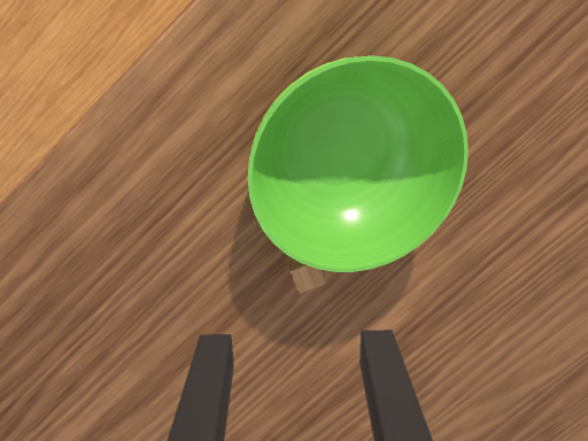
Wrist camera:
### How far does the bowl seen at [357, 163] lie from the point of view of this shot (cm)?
44.5 centimeters.

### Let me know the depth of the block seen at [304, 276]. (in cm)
45.6 centimeters.

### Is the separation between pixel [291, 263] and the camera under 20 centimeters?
No.

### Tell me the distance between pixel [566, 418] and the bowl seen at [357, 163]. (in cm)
43.6 centimeters.

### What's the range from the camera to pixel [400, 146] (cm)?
43.8 centimeters.

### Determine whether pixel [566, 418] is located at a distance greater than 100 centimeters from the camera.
No.

